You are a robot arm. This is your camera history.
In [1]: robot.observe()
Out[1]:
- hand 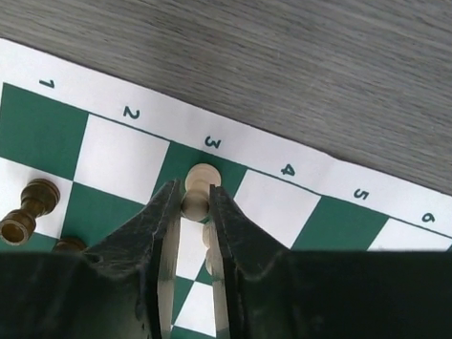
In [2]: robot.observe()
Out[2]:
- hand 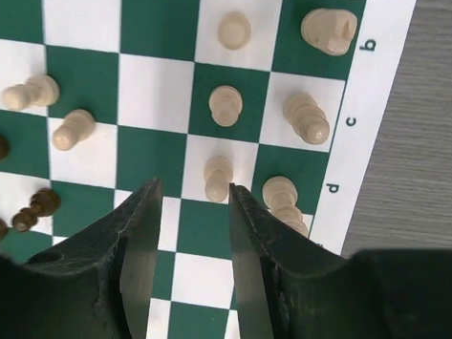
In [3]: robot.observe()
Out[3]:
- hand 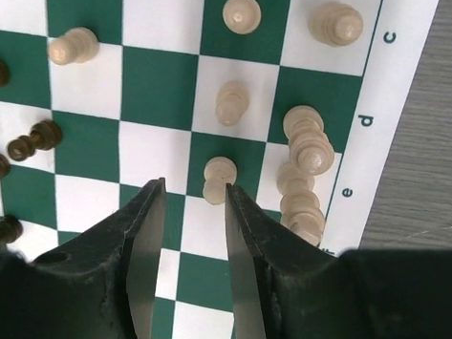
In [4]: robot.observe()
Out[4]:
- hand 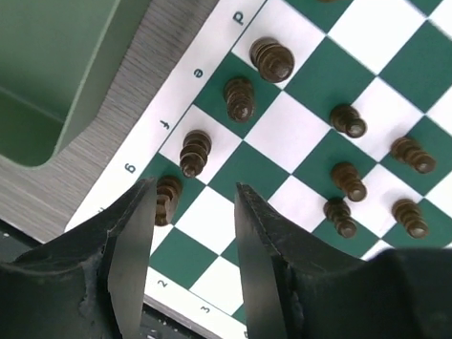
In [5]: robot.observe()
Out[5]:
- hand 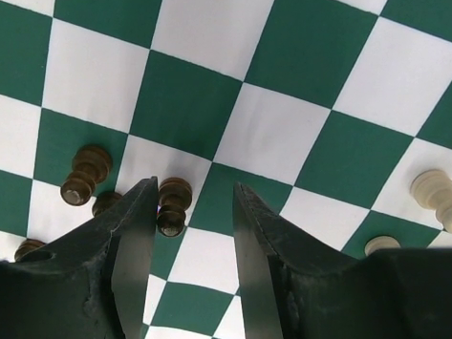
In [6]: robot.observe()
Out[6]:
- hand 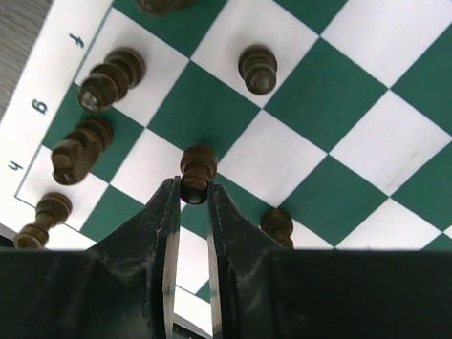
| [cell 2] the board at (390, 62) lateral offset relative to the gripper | 3.6 inches to the right |
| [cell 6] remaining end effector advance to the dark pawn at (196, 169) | 0.2 inches |
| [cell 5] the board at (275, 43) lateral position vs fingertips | 1.2 inches to the right |
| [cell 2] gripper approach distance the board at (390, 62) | 2.4 inches |
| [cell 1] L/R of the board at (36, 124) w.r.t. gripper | left |
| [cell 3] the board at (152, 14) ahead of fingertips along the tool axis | 2.8 inches |
